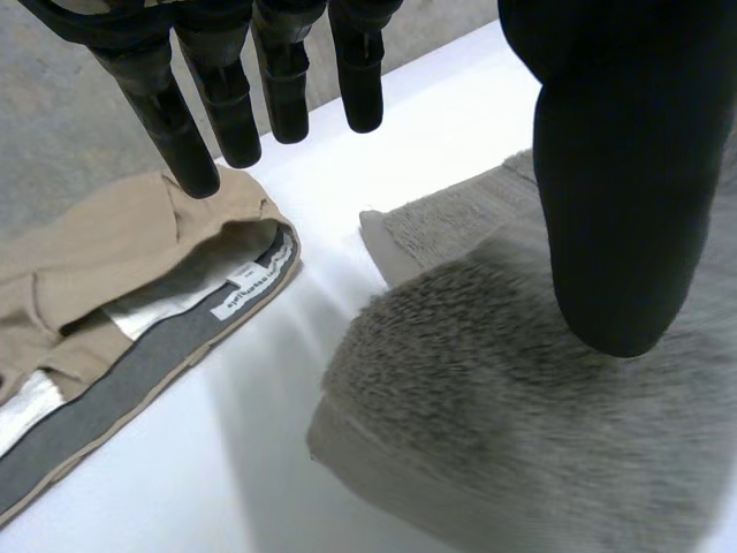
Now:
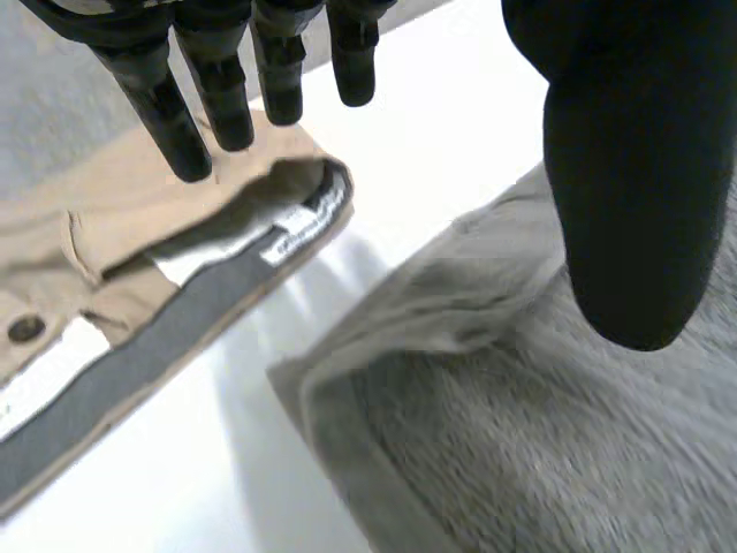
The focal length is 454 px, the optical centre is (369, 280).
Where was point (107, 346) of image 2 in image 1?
[59, 400]
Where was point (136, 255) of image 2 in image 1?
[95, 310]
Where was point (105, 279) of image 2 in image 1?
[63, 335]
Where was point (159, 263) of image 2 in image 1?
[116, 318]
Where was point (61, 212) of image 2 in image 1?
[28, 271]
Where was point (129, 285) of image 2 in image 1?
[86, 340]
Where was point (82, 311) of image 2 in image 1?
[40, 366]
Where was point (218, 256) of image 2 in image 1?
[172, 311]
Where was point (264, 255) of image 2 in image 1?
[215, 310]
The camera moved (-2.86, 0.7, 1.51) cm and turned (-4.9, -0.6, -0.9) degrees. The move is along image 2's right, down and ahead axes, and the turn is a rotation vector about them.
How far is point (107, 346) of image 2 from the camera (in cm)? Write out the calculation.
In image 1: (59, 400)
Lens distortion: small
With the camera's turn undone = (59, 400) rotated by (4.9, 0.6, 0.9) degrees = (70, 354)
Disparity in x = 70 - 107 = -37 px
Pixels from centre = 70 - 369 = -299 px
Depth = (focal length * move right - pixels from centre * move ahead) / disparity = (454 * (-2.86) - (-299) * 1.51) / (-37) = (-1298.44 - (-451.49)) / (-37) = -846.95 / (-37) = 22.9 cm
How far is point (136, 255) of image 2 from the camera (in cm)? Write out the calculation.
In image 1: (95, 310)
Lens distortion: small
With the camera's turn undone = (95, 310) rotated by (4.9, 0.6, 0.9) degrees = (102, 267)
Disparity in x = 102 - 136 = -34 px
Pixels from centre = 102 - 369 = -267 px
Depth = (focal length * move right - pixels from centre * move ahead) / disparity = (454 * (-2.86) - (-267) * 1.51) / (-34) = (-1298.44 - (-403.17)) / (-34) = -895.27 / (-34) = 26.3 cm
